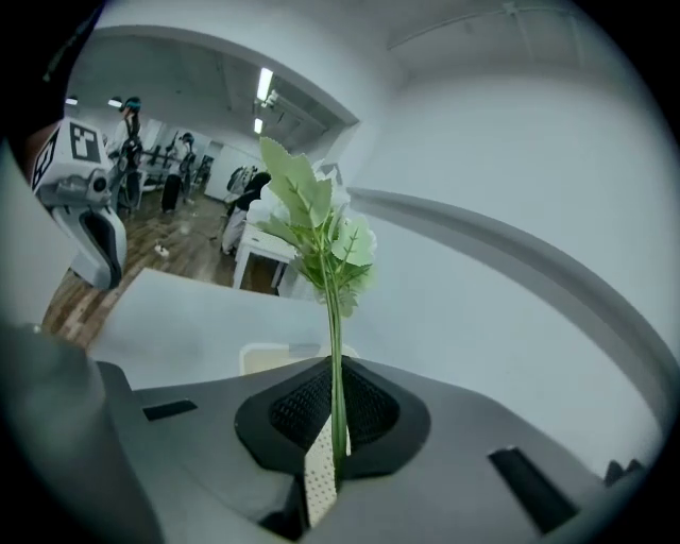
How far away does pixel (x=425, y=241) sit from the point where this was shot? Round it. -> It's about 85 cm away.
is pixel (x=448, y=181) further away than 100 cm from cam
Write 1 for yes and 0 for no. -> 0
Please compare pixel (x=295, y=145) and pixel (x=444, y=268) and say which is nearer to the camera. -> It's pixel (x=444, y=268).
